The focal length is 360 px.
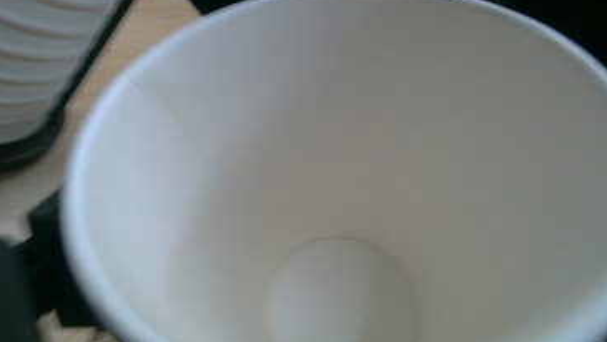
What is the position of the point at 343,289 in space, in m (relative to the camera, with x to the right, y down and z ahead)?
(0.015, 0.044, 0.134)

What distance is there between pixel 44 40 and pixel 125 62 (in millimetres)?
182

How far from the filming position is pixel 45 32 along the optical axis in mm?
142

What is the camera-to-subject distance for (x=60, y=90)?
18.6 centimetres

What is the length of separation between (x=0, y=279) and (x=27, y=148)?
162 mm

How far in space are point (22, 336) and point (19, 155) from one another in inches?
6.79

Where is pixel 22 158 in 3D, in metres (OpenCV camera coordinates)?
(-0.147, -0.007, 0.183)

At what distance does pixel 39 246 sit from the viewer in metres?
0.07

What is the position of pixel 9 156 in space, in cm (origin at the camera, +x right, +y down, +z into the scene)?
(-14.8, -0.7, 17.7)

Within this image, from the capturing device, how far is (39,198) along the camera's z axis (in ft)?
0.61

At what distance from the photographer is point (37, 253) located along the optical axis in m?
0.07

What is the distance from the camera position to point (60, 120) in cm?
21.0

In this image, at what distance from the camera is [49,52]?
15.2 centimetres

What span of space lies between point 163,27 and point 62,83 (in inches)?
10.41

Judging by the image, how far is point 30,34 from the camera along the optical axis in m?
0.14

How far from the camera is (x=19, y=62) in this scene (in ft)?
0.48
